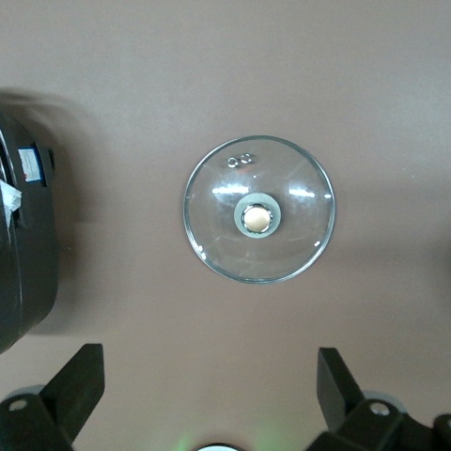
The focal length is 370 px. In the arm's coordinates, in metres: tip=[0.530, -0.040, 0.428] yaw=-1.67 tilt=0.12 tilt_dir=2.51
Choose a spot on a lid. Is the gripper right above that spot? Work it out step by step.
Lid: pixel (259, 206)
Spot straight below the gripper: (242, 223)
Gap right in the image ≈ 0.025 m
Gap up in the image ≈ 0.025 m
Image right, in the arm's axes = (cos(yaw), sin(yaw)) = (cos(-1.67), sin(-1.67)) = (-0.099, -0.995)
Image up, in the arm's axes = (-sin(yaw), cos(yaw)) = (0.995, -0.099)
Move = gap right * image right + gap up * image up = 0.025 * (-0.099, -0.995) + 0.025 * (0.995, -0.099) = (0.022, -0.027) m
New position = tip + move = (0.530, -0.040) + (0.022, -0.027) = (0.552, -0.067) m
Distance to move = sqrt(0.022^2 + (-0.027)^2) = 0.035 m
Lined up (within 0.02 m)? 0.035 >= 0.02, so no
